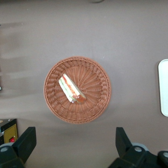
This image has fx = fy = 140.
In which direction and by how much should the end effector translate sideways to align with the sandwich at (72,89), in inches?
Left: 1.8in
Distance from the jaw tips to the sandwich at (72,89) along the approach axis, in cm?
37.9cm
